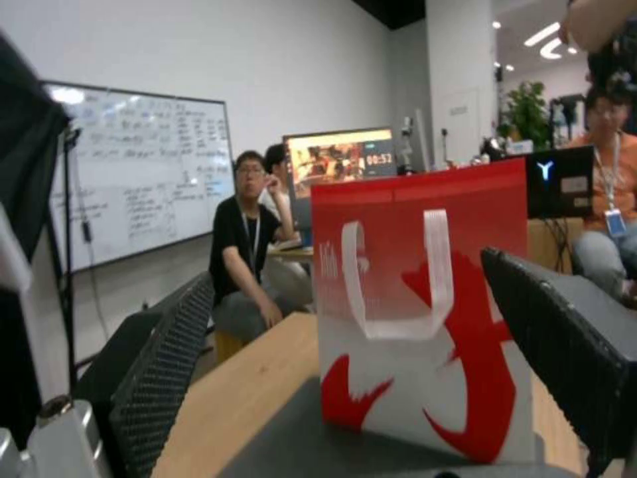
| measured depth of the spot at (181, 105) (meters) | 2.68 |
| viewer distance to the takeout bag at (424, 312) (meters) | 0.39 |
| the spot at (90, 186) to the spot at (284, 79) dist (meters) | 2.26 |
